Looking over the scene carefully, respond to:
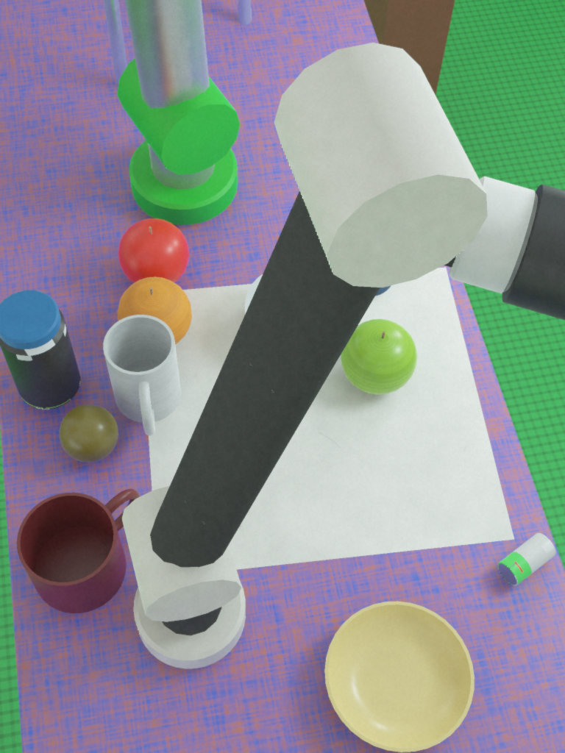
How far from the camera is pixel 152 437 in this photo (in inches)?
40.74

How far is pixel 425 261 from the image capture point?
0.480 metres

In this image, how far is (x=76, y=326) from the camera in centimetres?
110.1

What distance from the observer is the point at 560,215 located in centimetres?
66.0

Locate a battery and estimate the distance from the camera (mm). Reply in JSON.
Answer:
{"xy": [527, 559], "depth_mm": 951}

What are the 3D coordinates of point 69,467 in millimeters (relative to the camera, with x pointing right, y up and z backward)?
(-210, -90, -1016)

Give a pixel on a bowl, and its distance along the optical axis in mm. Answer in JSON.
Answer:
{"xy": [399, 676], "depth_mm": 915}

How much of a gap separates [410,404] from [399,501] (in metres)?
0.111

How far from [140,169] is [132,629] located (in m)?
0.522

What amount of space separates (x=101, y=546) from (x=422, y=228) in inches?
23.92

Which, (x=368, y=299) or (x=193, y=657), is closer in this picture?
(x=368, y=299)

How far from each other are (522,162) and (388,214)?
216.2 centimetres

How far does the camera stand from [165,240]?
107.8 cm

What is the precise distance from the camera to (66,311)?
3.643 feet

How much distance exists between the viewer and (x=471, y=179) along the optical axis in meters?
0.439

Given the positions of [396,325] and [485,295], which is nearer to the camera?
[396,325]

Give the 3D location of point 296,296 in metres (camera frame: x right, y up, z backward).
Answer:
(0.007, 0.040, -0.516)

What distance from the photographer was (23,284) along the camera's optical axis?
44.38 inches
